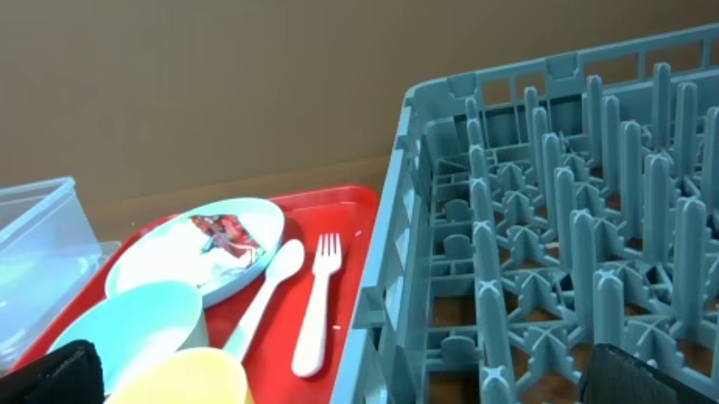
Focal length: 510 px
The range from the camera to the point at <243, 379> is 0.240 meters.
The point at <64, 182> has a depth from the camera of 0.536 meters.
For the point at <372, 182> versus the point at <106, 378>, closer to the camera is the point at <106, 378>.
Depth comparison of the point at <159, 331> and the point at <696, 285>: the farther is the point at <159, 331>.
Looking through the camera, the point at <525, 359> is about 0.307 meters away.
